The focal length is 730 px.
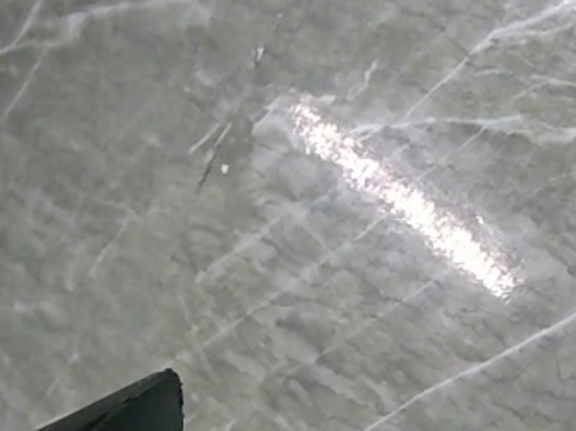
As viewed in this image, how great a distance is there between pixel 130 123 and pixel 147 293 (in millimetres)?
88

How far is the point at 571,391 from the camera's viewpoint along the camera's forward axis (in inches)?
10.44

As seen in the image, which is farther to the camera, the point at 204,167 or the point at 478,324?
the point at 204,167

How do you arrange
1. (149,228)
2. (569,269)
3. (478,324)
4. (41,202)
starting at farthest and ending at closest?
(41,202)
(149,228)
(478,324)
(569,269)

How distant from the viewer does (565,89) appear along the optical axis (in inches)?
10.26

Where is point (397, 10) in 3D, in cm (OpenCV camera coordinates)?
(4.4, -8.2, 30.0)

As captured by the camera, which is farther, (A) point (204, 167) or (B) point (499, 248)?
(A) point (204, 167)

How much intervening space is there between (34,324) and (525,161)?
315mm

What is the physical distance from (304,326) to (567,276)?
0.127 metres

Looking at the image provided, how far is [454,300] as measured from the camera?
11.53 inches

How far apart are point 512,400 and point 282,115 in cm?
16.0

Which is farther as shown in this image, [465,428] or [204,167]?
[204,167]

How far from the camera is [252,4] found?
1.122 ft

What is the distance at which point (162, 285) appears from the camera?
391mm

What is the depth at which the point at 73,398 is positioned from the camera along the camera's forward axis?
0.444 metres

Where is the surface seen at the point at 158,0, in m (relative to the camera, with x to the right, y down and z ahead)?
(-0.060, -0.101, 0.375)

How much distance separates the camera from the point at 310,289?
0.335 m

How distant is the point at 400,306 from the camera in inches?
12.12

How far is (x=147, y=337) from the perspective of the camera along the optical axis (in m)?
0.402

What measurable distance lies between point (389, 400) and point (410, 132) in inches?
4.60

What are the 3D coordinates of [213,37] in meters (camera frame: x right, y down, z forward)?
(-0.033, -0.081, 0.357)

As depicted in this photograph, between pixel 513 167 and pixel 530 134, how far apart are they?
0.046ft

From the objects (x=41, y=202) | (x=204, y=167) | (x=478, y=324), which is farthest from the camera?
(x=41, y=202)
